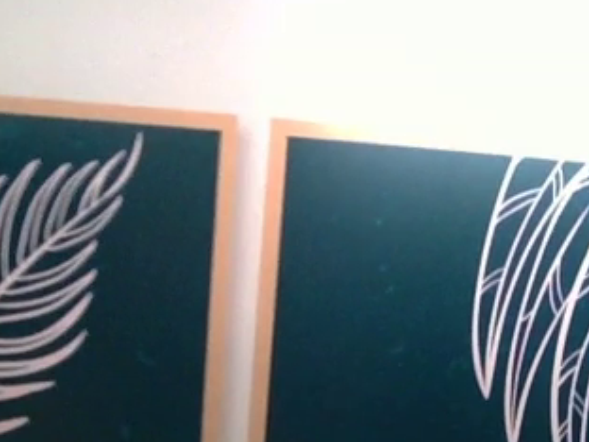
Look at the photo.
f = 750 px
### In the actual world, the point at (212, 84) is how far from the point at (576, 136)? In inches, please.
It comes to 8.6 in.

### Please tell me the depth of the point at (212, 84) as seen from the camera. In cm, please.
Approximately 46.8 cm.

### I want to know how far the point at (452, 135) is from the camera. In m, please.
Depth: 0.442 m.

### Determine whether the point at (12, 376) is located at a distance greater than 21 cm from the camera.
yep

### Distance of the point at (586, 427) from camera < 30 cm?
nope

